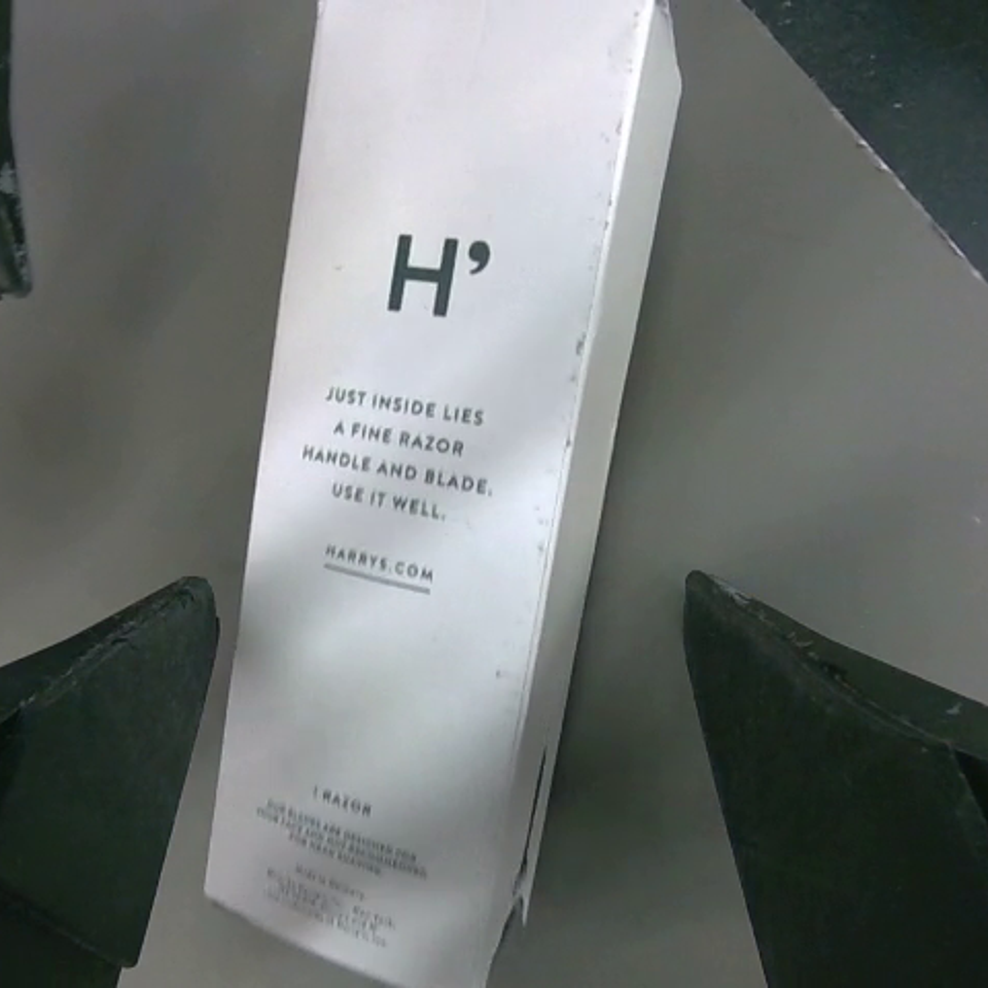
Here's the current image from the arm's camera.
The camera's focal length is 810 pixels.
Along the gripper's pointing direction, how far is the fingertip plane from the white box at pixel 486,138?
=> 39 millimetres
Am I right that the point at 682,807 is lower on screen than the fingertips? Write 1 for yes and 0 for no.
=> 1
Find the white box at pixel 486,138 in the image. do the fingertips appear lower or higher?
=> lower
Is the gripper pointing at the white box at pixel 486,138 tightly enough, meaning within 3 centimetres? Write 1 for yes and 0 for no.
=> 0
